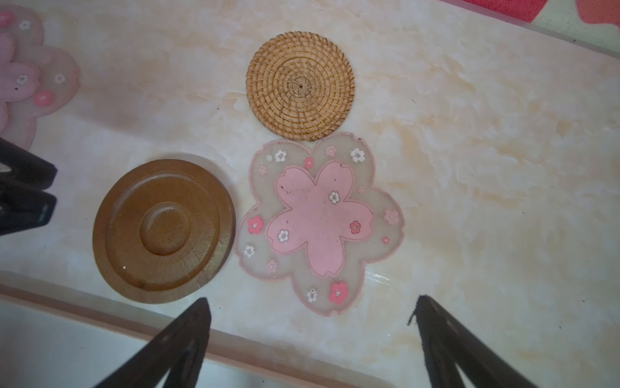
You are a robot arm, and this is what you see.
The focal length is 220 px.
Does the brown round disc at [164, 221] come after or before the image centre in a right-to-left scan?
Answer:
after
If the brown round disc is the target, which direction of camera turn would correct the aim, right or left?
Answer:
left
